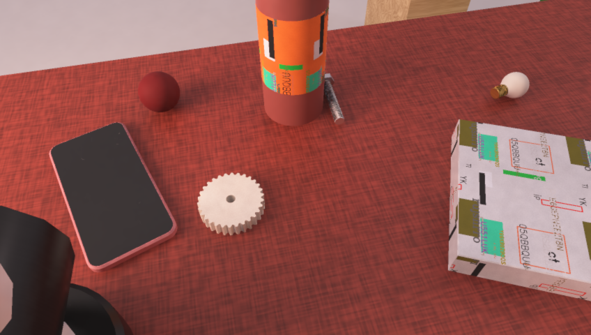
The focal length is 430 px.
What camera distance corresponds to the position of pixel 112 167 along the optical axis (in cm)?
37.9

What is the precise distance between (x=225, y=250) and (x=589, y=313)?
0.27 meters

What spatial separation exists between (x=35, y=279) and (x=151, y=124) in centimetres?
24.2

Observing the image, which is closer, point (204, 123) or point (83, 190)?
point (83, 190)

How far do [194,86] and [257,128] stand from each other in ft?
0.31

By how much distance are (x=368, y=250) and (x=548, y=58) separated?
33.3 centimetres

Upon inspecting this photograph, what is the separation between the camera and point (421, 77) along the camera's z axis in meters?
0.47

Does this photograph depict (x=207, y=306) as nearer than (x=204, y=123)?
Yes

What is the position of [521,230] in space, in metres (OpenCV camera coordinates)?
(0.167, 0.047, 0.316)

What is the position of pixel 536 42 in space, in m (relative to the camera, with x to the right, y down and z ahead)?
(0.283, -0.146, 0.503)

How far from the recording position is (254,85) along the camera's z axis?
45.8 centimetres

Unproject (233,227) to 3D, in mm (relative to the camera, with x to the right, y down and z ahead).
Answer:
(-49, 48, 340)

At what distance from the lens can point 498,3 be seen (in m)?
2.21

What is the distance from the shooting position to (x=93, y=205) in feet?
1.16

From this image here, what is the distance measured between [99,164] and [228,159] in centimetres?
11.4

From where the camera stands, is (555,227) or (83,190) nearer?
(555,227)

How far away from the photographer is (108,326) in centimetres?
26.5

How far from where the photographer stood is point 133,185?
366 millimetres

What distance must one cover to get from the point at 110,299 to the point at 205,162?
0.14 meters

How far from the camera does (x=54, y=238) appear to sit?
221 millimetres

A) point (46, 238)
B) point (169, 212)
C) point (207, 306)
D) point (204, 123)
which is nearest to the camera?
point (46, 238)

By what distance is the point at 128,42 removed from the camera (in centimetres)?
201.3

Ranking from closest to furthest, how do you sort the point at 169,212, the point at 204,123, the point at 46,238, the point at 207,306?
the point at 46,238
the point at 207,306
the point at 169,212
the point at 204,123
